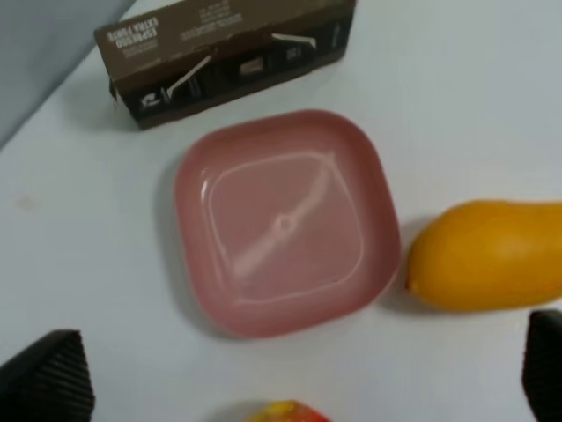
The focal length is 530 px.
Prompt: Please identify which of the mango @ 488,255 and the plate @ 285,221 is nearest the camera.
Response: mango

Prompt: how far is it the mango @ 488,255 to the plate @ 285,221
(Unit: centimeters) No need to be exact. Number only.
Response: 12

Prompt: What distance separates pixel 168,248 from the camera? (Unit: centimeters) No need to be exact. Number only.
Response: 32

